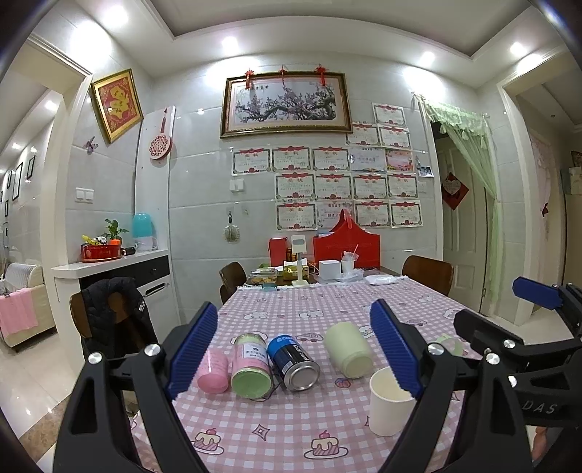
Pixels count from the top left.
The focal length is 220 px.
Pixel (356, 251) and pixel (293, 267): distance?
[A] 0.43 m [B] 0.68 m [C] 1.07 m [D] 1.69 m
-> A
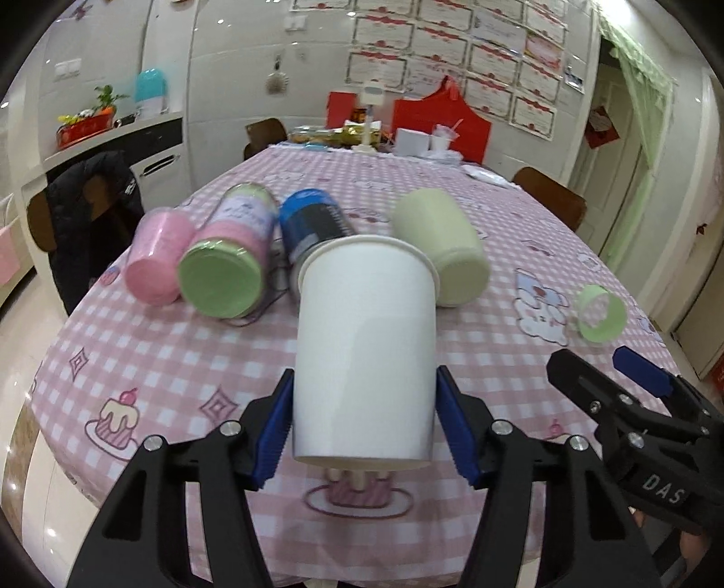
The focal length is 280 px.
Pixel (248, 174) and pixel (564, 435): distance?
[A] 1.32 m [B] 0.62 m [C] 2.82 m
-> B
